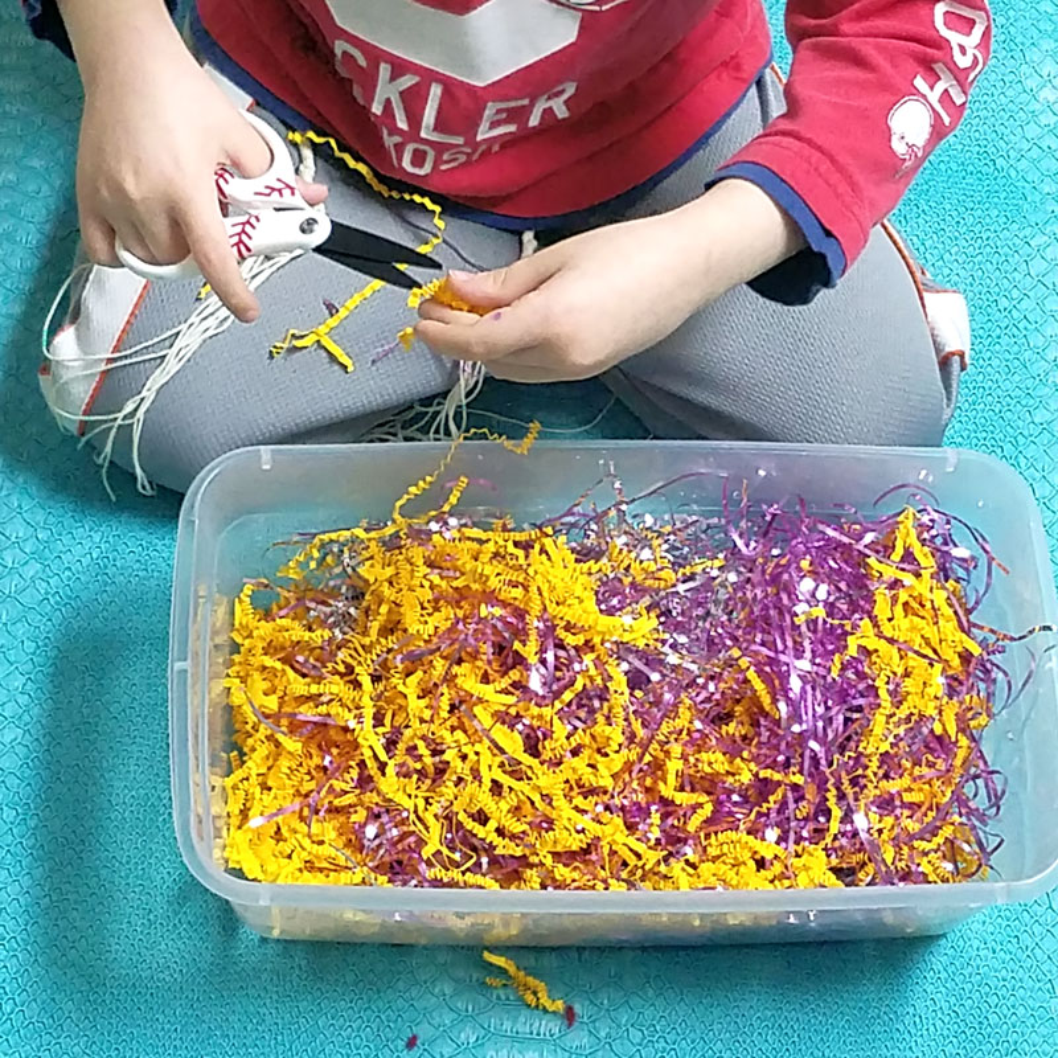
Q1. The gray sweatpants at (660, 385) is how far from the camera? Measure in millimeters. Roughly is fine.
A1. roughly 1034 mm

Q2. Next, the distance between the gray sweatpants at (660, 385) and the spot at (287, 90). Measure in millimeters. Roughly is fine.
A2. roughly 219 mm

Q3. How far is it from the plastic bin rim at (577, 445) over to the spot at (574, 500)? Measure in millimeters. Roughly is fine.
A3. roughly 37 mm

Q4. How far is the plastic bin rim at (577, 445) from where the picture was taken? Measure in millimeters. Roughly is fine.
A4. roughly 992 mm

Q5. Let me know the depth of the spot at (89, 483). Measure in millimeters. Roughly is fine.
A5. roughly 1066 mm

